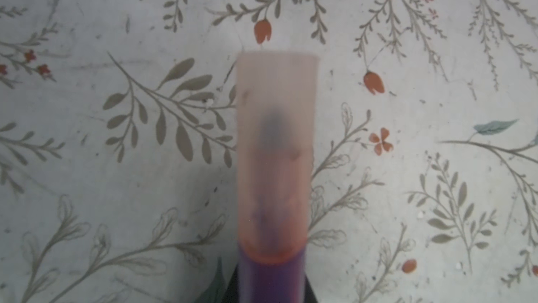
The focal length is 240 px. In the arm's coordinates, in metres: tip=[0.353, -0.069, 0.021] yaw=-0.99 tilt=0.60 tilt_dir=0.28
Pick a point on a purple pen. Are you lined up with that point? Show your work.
Purple pen: pixel (270, 290)
Where the gripper would land if lowered straight down: (264, 264)
Error right in the image: about -0.003 m
Error up in the image: about 0.002 m
Image right, in the arm's axes = (cos(yaw), sin(yaw)) = (cos(-0.99), sin(-0.99)) = (0.549, -0.836)
Image up, in the arm's axes = (-sin(yaw), cos(yaw)) = (0.836, 0.549)
Move = error right * image right + error up * image up = -0.003 * (0.549, -0.836) + 0.002 * (0.836, 0.549) = (0.000, 0.004) m
Target = tip + move = (0.353, -0.069) + (0.000, 0.004) = (0.353, -0.065) m
Length of the move = sqrt(0.000^2 + 0.004^2) = 0.004 m
Lined up (within 0.02 m)? 0.004 < 0.02, so yes
